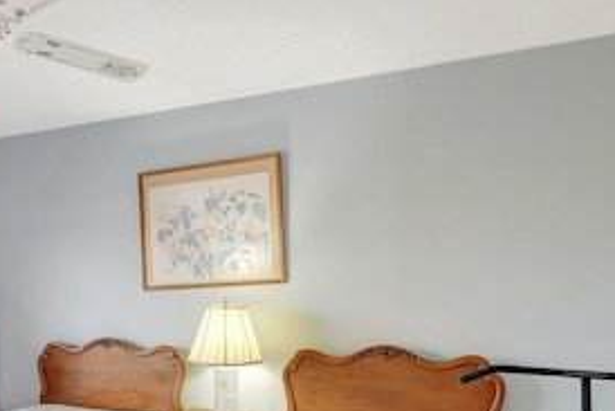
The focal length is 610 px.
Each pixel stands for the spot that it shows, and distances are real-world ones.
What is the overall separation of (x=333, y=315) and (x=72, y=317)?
1838 millimetres

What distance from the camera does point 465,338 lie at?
3240mm

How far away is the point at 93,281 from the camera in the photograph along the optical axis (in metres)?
3.94

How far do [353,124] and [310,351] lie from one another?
1.27 meters

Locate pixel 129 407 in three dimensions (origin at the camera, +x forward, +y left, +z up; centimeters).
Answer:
(362, 114, -130)

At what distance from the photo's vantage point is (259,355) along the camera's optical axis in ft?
11.0

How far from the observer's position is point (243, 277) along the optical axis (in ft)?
11.9

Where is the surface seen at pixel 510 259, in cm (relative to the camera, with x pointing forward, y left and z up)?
(325, -97, -29)

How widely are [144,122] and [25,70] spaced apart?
3.21 feet

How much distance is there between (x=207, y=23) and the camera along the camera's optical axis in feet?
9.00

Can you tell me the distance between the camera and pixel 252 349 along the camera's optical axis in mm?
3322

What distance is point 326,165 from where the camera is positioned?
11.7 ft

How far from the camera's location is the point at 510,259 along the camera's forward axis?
3.25 m

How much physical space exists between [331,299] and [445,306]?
0.60 meters

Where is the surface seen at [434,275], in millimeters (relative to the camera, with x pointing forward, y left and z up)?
(3328, -631, -385)

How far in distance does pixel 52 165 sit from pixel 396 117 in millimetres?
2356

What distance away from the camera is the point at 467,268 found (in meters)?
3.29

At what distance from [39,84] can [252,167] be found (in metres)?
1.30
